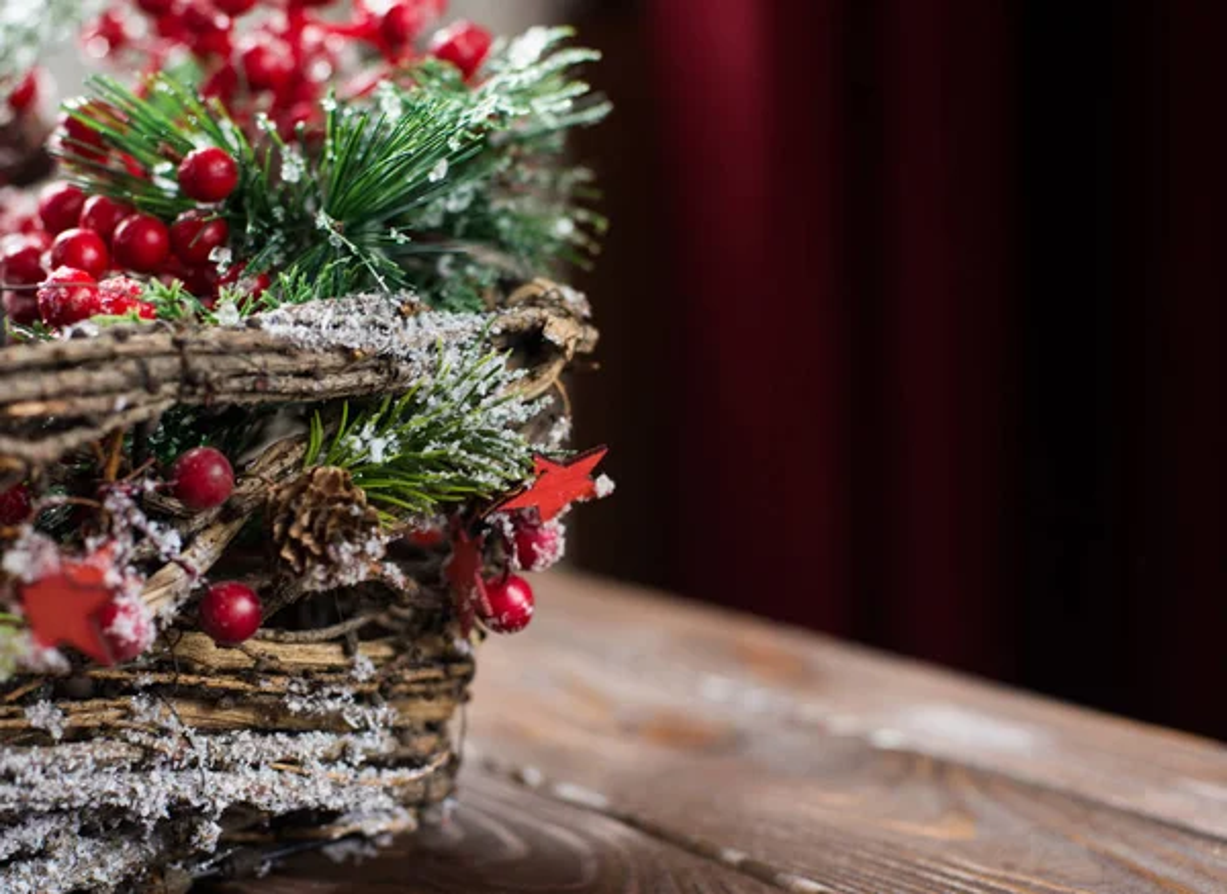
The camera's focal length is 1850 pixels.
I need the width of the pine cone. A rough figure will do. Spell it out.
=> one inch
Let me check the distance from the pine cone at (326,528) to the cluster of red berries at (514,588). A rough figure will do. Spell it out.
=> two inches
What's the biggest dimension of the cluster of red berries at (514,588)? A rough figure will do. Spell it out.
=> one inch
